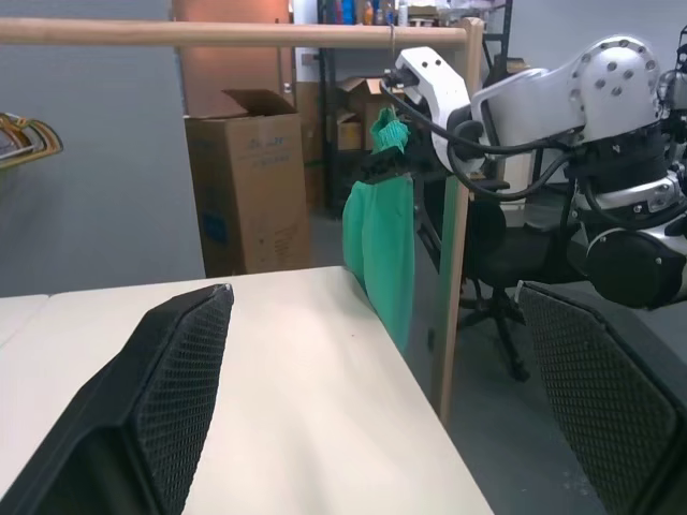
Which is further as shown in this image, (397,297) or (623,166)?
(397,297)

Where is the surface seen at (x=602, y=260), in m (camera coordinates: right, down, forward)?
(0.197, 0.001, 0.311)

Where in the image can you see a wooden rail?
(214, 32)

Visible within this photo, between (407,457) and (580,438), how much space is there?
0.21 m

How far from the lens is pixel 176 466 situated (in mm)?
68

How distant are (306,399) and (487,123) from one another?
0.819ft

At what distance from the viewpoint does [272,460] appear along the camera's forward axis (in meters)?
0.27

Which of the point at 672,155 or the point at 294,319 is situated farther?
the point at 294,319

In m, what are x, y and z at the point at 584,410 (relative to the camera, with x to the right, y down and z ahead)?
(0.044, 0.028, 0.075)

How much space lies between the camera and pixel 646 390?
0.200 ft

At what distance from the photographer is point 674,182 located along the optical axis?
270 mm

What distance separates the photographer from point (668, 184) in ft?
0.89

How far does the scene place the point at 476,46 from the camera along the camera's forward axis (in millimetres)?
567

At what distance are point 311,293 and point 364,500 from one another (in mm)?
292

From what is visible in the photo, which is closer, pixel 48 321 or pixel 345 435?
pixel 345 435

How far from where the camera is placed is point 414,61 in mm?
333

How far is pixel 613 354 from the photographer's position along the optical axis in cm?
6.7

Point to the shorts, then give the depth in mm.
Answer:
[381, 251], 447 mm

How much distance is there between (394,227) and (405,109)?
12.8 centimetres
